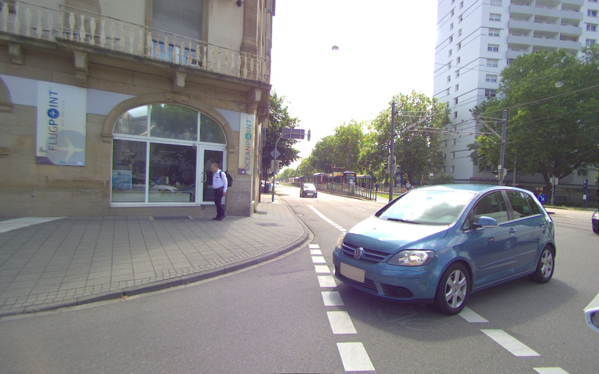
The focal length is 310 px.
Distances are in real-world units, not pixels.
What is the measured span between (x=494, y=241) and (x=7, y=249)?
8136 millimetres

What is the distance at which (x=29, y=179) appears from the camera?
27.8 feet

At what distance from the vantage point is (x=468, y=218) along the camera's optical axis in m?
4.07

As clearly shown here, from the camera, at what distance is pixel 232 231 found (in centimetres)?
838

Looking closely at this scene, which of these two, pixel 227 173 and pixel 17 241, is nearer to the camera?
pixel 17 241

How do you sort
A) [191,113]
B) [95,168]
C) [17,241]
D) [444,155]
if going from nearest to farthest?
[17,241] → [95,168] → [191,113] → [444,155]

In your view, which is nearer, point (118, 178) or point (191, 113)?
point (118, 178)

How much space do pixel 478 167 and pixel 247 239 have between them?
57.0 meters

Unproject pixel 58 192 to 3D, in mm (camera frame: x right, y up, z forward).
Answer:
(-6981, -97, 8812)

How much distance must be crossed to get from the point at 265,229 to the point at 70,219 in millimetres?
5224

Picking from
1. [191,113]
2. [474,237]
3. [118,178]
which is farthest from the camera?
[191,113]

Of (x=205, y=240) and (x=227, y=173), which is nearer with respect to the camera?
(x=205, y=240)

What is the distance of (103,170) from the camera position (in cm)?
935

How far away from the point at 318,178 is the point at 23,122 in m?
53.8

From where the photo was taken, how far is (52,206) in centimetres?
874

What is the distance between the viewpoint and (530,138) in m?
40.6

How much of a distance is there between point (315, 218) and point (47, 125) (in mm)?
9617

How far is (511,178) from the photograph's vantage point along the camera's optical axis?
4882cm

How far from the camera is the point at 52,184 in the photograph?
8.74 meters

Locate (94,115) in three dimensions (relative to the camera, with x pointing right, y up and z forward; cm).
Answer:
(-618, 211, 914)

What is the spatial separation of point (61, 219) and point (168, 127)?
13.3ft

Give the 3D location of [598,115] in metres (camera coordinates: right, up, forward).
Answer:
(36.33, 8.65, 37.57)

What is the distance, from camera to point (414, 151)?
6273 cm
